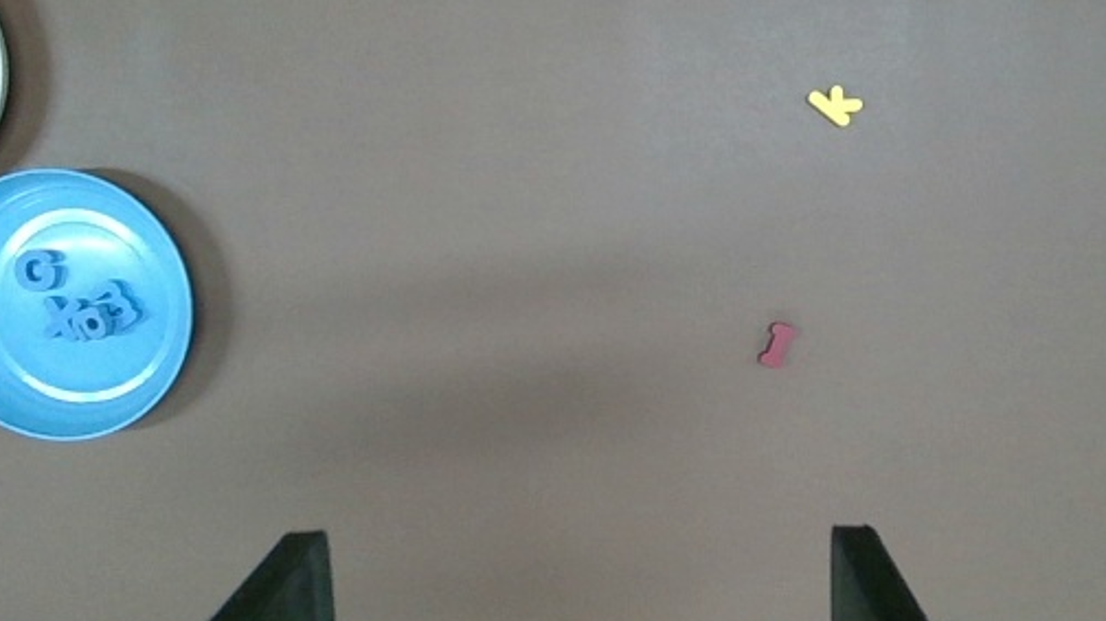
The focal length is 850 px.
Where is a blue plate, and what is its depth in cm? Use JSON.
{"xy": [60, 284], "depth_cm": 61.8}
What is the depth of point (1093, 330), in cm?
60.6
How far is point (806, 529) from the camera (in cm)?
62.6
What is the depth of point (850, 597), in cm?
13.5
